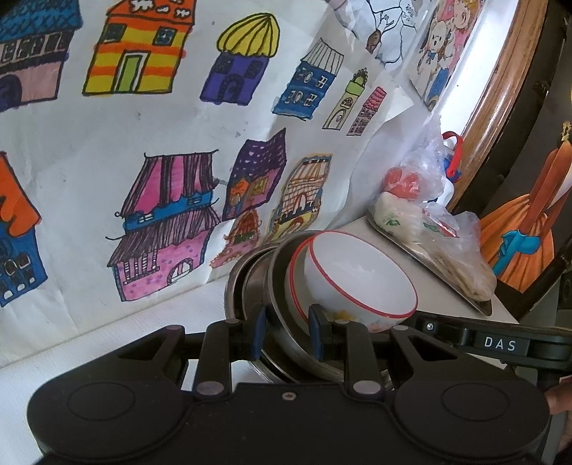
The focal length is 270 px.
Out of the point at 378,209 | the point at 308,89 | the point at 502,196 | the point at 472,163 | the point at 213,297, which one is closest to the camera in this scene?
the point at 308,89

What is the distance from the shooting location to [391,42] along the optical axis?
7.13 inches

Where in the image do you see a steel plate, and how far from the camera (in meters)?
[277,286], 0.154 meters

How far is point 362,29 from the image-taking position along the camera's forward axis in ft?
0.483

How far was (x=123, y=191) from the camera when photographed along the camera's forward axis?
4.38 inches

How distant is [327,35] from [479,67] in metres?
0.557

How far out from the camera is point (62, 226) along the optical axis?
9.2 cm

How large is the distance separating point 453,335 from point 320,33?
0.691 ft

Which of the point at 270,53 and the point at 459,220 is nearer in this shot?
the point at 270,53

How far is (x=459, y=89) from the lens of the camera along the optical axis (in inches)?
17.27

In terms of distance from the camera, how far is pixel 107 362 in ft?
0.200

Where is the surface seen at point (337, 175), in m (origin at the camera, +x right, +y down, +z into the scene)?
(0.056, -0.081, 0.293)

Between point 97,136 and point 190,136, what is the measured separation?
1.93 inches

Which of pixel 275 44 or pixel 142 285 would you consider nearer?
pixel 275 44

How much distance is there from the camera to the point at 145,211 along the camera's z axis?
12.9 cm

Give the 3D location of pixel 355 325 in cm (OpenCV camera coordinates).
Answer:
(2.6, 3.0, 9.8)

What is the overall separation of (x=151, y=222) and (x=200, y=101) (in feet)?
0.236

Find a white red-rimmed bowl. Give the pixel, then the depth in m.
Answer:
(357, 275), 0.172 m

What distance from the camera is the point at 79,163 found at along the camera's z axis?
8.3 centimetres
